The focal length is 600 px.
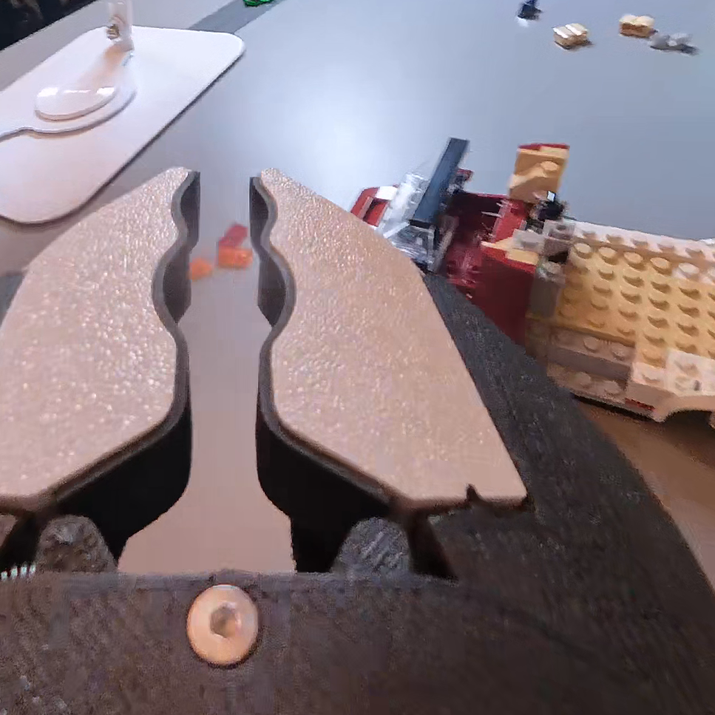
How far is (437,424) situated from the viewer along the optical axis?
0.079 m

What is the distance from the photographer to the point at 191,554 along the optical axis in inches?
8.08

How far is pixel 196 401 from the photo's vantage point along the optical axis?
23.6 centimetres

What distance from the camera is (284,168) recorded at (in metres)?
0.315

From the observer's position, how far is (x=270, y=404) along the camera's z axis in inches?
3.03

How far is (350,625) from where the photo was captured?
5.8 cm

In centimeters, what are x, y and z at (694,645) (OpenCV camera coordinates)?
(2.8, 2.3, 6.8)

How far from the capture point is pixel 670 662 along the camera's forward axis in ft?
0.216

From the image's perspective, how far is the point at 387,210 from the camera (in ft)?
0.764

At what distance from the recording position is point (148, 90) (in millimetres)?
370
